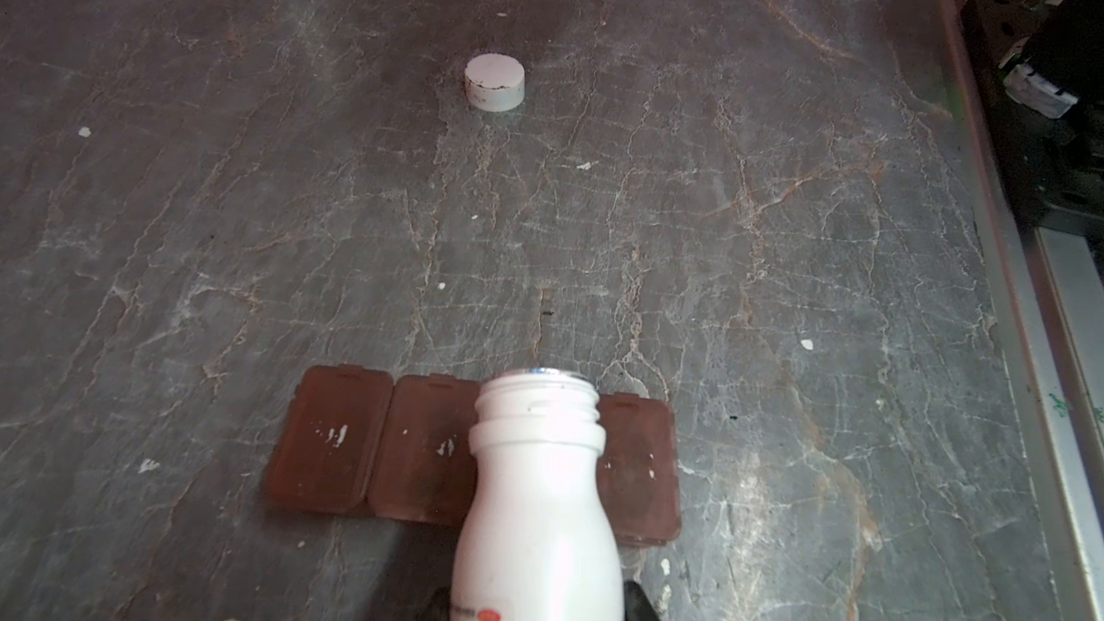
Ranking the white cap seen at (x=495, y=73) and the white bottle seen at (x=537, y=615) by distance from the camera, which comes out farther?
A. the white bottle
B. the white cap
B. the white cap
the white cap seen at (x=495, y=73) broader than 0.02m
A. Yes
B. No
A. Yes
